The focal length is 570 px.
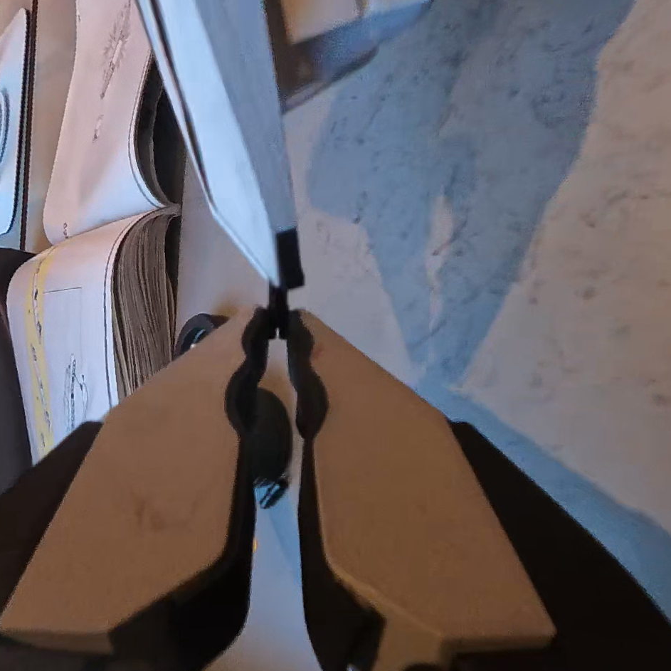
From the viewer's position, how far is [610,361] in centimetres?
14.9

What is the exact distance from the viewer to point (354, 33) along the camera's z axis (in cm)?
12.4

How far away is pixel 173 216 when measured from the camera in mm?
306

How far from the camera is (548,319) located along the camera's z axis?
0.527 feet

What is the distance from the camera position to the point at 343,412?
0.321 feet

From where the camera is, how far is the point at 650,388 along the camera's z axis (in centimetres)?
14.2

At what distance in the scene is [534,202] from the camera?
0.550 ft

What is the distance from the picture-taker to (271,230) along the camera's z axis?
4.98 inches

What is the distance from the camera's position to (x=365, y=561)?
0.071 metres
